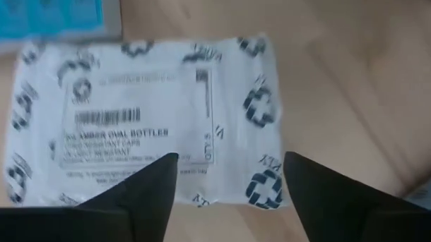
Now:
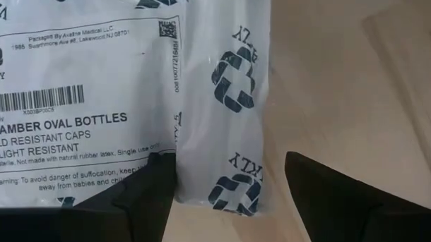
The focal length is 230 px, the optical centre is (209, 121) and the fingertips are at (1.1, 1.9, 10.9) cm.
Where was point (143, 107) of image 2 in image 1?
[181, 126]
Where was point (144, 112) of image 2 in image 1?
[181, 130]
